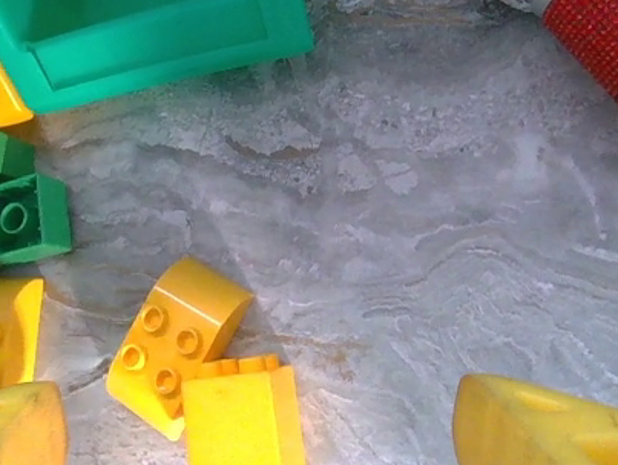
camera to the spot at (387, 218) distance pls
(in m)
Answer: 0.228
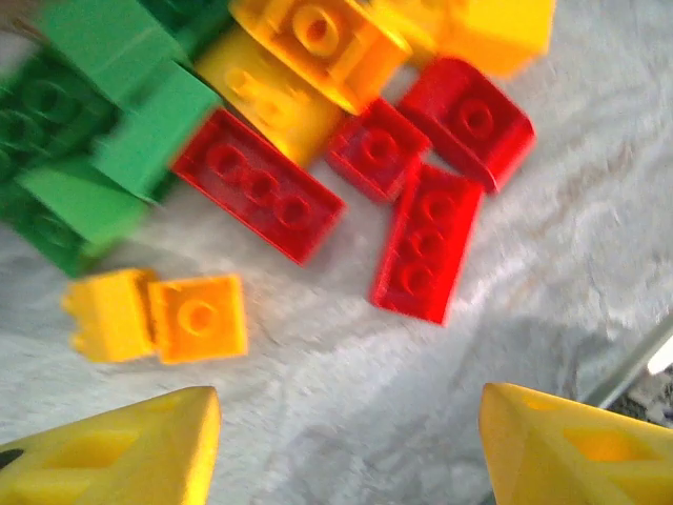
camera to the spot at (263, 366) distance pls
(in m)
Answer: 0.186
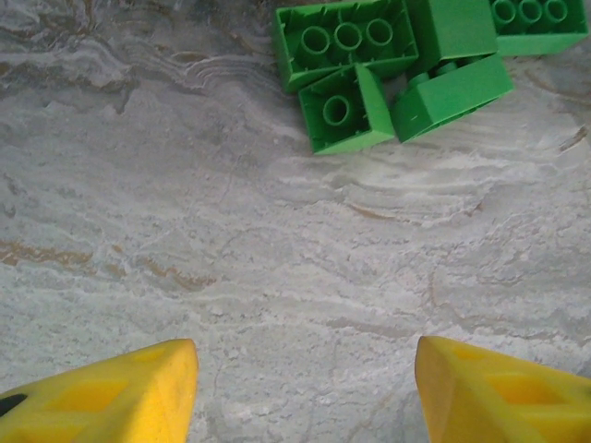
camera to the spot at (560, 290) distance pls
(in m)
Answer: 0.203
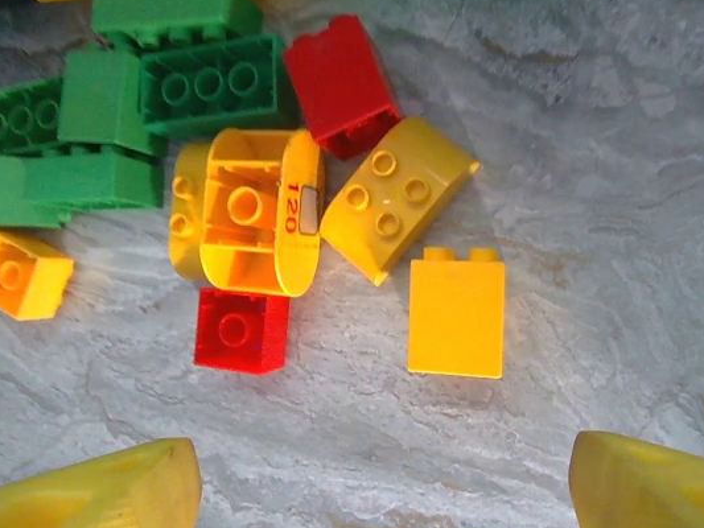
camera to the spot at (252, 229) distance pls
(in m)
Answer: 0.196
